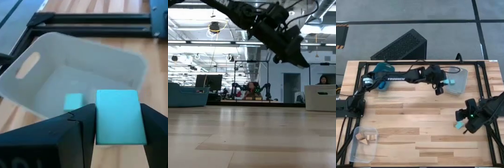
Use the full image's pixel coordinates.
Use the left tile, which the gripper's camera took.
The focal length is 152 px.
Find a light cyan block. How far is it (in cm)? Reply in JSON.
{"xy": [119, 117], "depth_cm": 9.5}
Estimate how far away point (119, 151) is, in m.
0.23
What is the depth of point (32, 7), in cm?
217.7
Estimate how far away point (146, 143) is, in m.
0.09
